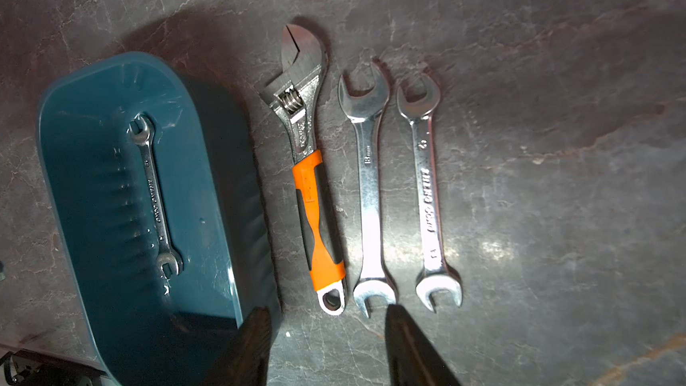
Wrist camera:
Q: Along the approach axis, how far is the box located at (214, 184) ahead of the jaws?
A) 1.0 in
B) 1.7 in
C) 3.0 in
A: C
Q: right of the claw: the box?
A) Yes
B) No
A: B
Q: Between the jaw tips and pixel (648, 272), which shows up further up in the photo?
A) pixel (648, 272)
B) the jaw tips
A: A
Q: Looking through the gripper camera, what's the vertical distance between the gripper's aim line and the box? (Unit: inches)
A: 0.4 in up
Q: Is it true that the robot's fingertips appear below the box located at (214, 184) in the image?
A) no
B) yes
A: B
